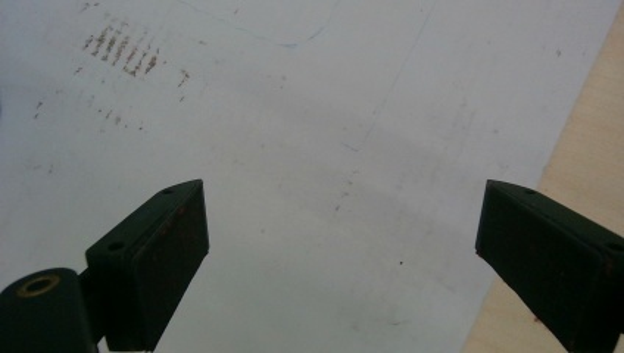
Operator: What depth would a depth sensor at the camera report for the spot at (36, 115)?
Robot: Around 27.4cm
Operator: Please give distance of the spot at (227, 203) from the spot at (246, 205).
Robot: Around 1.5cm
Operator: From where this photo was taken, how far away is the spot at (214, 40)?
Robot: Around 27.0cm
Operator: Quick check: how far is the spot at (426, 203) from the spot at (100, 318)?
Robot: Around 20.8cm
Operator: Which is nearer to the camera, would you say: the spot at (100, 318) or the spot at (227, 203)?
Robot: The spot at (100, 318)
Operator: What distance separates the spot at (620, 137) from the camera?
Robot: Around 23.6cm
